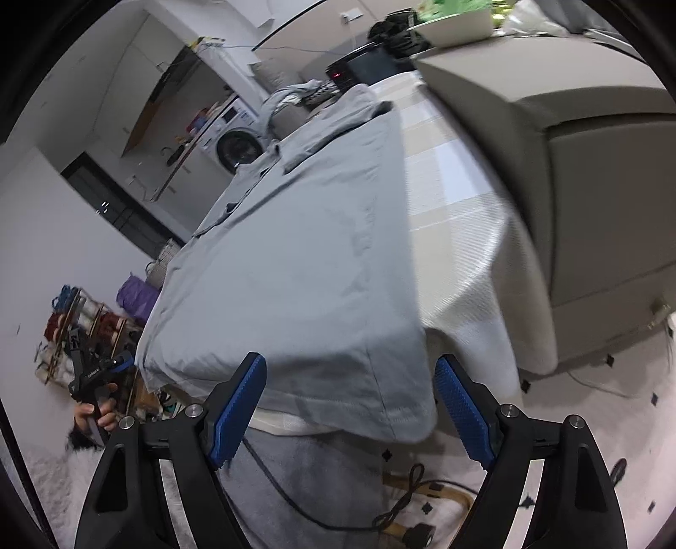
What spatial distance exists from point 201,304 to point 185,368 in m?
0.079

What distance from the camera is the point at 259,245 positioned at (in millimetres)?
254

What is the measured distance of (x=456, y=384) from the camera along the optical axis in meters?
0.085

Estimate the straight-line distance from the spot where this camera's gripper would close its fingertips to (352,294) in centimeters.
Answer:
3.6

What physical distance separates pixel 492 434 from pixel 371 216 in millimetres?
144

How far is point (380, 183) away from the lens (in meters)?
0.186

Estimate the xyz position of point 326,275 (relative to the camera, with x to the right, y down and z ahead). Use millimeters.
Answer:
(-13, -11, 159)

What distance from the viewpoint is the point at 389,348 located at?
0.350ft

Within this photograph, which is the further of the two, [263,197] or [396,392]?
[263,197]

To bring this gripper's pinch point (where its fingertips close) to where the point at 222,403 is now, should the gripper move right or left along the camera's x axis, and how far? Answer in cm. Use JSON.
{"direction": "left", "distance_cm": 4.3}

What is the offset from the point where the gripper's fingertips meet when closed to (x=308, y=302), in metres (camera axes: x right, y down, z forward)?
(-0.025, -0.031, 0.024)

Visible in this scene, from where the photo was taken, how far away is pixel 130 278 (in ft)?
4.654

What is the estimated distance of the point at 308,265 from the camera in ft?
0.584

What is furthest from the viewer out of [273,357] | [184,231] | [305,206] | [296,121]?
[184,231]

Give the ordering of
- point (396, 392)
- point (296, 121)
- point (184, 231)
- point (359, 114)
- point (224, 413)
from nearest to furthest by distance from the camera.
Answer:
point (224, 413)
point (396, 392)
point (359, 114)
point (296, 121)
point (184, 231)

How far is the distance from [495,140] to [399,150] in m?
0.102

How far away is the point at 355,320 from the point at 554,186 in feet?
0.390

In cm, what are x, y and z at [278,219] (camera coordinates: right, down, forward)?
(-7.5, -7.9, 26.4)

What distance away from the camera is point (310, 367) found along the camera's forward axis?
0.432 feet

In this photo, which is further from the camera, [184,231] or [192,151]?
[184,231]

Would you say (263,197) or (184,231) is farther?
(184,231)

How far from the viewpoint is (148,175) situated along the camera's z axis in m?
2.424

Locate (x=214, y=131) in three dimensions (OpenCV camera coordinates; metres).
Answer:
(-1.298, -1.574, 1.896)

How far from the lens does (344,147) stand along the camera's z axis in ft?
0.919

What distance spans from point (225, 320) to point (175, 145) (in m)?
3.541

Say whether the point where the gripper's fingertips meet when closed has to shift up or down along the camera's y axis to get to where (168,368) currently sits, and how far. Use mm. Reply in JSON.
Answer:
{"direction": "down", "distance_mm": 57}

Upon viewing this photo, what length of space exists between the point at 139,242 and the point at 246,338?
3.442m
